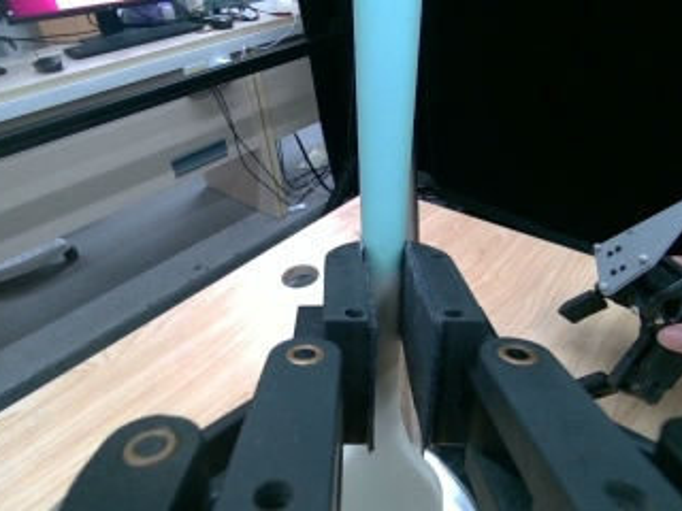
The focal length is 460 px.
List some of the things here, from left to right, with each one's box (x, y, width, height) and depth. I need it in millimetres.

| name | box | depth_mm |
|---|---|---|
| black computer mouse | [32, 55, 32, 17] | 1276 |
| black keyboard | [64, 21, 141, 39] | 1526 |

